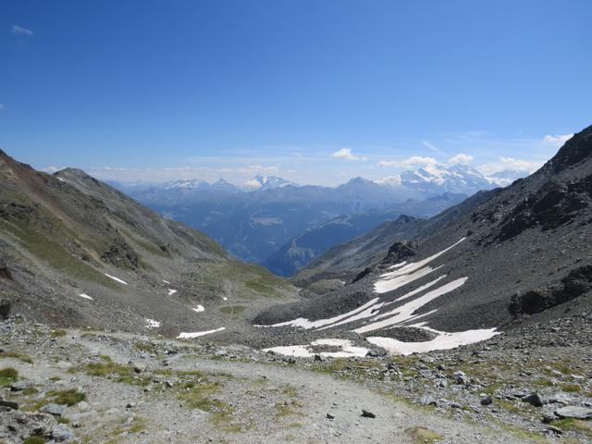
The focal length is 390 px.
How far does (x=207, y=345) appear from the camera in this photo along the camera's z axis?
35625 mm

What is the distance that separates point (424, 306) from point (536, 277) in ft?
54.6

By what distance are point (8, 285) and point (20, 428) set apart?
130ft

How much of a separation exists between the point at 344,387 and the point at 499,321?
1069 inches

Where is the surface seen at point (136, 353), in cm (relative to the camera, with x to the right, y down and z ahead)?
(-1200, 992, 2941)

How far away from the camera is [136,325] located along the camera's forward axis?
6081 centimetres

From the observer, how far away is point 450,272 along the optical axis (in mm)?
75562

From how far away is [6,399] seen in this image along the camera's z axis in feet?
60.6

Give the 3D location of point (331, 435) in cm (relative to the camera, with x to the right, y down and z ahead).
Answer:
(149, 890, 1631)

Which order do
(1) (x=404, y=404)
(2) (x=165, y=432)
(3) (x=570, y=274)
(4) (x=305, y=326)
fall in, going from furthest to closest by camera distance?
(4) (x=305, y=326)
(3) (x=570, y=274)
(1) (x=404, y=404)
(2) (x=165, y=432)

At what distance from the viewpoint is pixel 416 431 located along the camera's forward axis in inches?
649

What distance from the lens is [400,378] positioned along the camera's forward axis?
24.3 m

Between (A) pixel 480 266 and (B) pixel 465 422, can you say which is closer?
(B) pixel 465 422

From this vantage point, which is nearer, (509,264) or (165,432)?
(165,432)

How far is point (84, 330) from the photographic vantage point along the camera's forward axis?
35.8 meters

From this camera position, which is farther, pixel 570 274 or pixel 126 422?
pixel 570 274

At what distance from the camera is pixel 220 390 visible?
2159 centimetres

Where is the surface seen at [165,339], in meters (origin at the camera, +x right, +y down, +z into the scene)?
(-12.57, 11.32, 37.53)

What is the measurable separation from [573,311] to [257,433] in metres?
31.7

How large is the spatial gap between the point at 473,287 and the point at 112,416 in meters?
55.5

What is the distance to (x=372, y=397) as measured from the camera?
21.4m

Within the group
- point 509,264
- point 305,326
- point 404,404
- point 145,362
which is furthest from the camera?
point 305,326

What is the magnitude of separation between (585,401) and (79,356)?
2954 cm
